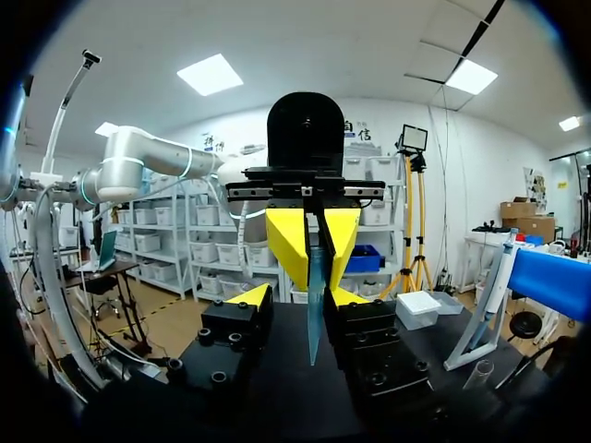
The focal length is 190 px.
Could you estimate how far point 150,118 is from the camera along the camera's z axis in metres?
2.186

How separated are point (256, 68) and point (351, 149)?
1.489m

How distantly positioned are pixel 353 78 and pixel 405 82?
673 millimetres

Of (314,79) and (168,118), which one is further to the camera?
(168,118)

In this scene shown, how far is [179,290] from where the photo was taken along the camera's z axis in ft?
6.749

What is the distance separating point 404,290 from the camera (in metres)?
1.562

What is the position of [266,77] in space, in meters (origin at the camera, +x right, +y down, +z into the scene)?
(-0.388, -1.611, 1.847)

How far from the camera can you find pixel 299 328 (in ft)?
1.647

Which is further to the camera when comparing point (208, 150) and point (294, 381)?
point (208, 150)

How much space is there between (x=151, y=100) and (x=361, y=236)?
3366mm

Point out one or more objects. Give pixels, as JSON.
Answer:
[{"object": "slim translucent blue tapered tube", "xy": [314, 315]}]

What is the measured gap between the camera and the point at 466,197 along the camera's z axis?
197.7 centimetres

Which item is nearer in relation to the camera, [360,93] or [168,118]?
[360,93]

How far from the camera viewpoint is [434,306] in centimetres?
40.3

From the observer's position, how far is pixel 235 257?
1.938m

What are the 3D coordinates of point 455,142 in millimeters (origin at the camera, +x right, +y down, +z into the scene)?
(2264, -1057, 1997)

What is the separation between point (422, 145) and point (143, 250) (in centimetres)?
374.9

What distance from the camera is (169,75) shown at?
1.395 metres
